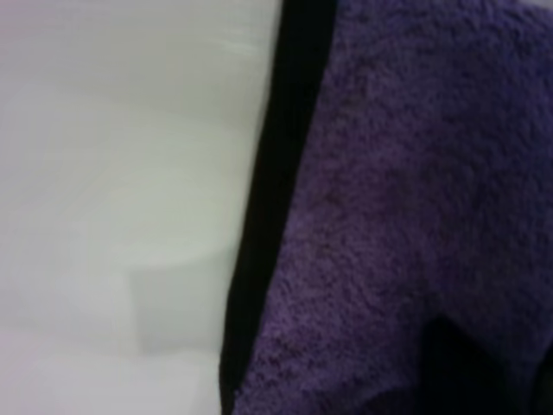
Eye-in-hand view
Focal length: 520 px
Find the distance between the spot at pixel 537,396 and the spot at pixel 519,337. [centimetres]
1.3 centimetres.
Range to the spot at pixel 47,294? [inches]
4.7 inches.
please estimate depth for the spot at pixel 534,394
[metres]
0.112 metres.
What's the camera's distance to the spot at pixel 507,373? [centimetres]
12.3 centimetres.
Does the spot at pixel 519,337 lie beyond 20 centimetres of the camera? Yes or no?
No.
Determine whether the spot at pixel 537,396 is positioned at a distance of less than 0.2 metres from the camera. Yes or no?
Yes.
